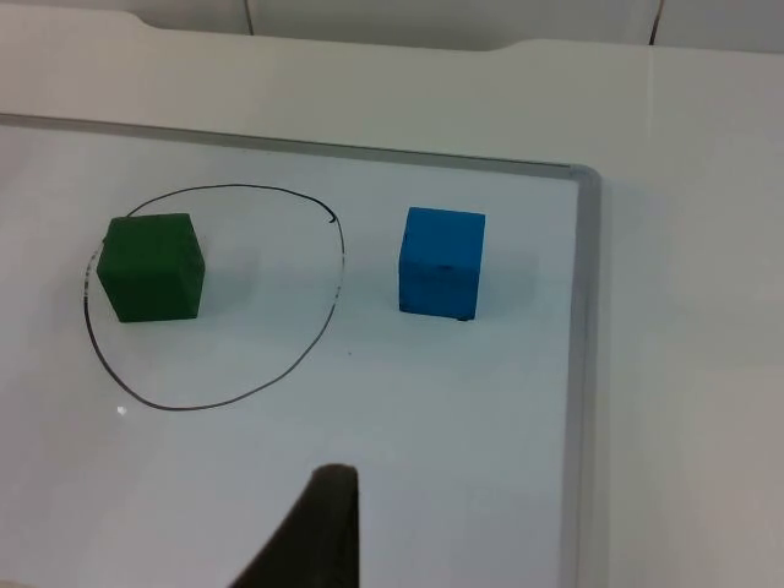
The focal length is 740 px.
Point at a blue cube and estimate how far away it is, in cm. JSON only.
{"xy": [439, 263], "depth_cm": 43.8}
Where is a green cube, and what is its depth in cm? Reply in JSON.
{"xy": [151, 266], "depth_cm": 44.7}
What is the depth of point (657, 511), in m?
0.388
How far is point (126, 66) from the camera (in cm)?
70.1
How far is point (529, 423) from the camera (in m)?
0.422
